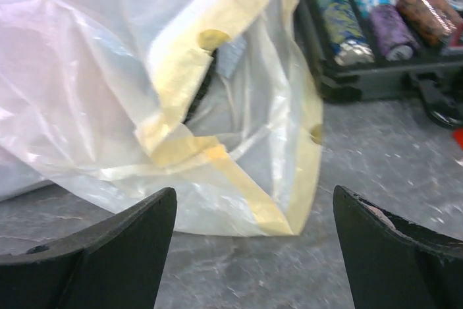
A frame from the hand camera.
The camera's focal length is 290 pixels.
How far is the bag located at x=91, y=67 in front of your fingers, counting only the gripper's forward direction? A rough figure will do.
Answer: Approximately 12 centimetres
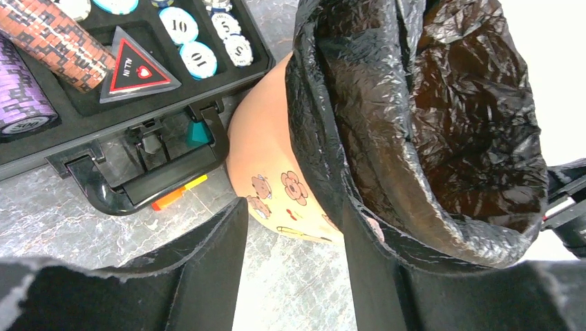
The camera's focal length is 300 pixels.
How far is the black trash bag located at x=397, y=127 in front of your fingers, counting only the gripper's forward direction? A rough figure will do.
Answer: Approximately 3 centimetres
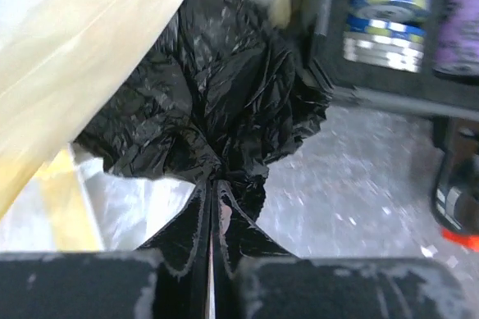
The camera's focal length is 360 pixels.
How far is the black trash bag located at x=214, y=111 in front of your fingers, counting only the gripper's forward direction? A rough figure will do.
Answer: Approximately 4 centimetres
